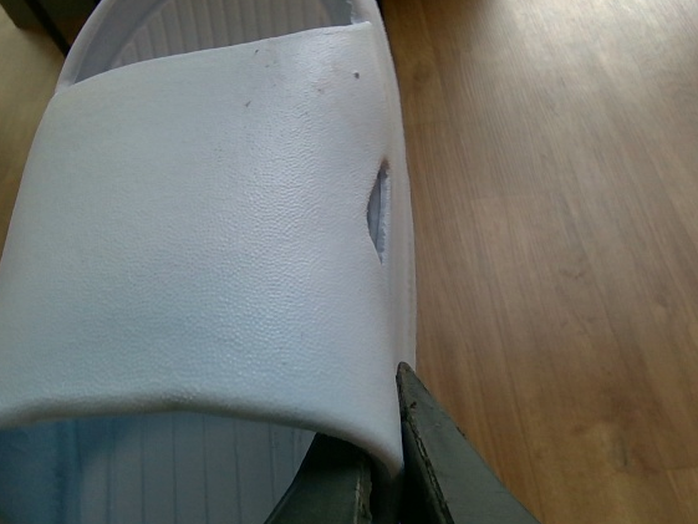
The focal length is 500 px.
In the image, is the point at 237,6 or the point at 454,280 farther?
the point at 454,280

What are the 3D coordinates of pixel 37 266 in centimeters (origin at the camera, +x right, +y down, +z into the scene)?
(-5.2, 0.1, 8.1)

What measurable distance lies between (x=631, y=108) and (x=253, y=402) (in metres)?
0.73

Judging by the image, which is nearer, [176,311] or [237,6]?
[176,311]

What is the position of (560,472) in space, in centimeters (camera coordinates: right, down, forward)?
(19.3, 19.2, 44.9)

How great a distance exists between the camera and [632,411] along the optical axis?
1.532 feet

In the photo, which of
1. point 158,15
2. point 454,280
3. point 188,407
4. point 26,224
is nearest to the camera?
point 188,407

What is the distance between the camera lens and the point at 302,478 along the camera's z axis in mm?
65

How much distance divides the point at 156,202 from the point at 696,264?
606mm

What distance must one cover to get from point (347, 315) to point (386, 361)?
0.039 ft

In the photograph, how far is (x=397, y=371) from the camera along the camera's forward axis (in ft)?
0.28

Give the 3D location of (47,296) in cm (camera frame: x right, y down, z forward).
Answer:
(-4.7, 0.5, 7.7)

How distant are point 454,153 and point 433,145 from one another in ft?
0.10

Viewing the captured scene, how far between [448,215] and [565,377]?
0.737 feet

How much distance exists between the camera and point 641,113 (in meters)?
0.64

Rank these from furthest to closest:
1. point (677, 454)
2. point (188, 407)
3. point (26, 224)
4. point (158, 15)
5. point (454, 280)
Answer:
1. point (454, 280)
2. point (677, 454)
3. point (158, 15)
4. point (26, 224)
5. point (188, 407)

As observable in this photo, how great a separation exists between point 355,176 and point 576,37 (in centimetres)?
80.0

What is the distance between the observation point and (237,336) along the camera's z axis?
68 millimetres

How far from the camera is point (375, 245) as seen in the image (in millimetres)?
94

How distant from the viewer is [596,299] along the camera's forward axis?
528mm

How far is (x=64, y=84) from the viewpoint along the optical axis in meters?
0.12

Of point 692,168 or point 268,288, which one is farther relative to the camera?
point 692,168

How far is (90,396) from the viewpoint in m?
0.07
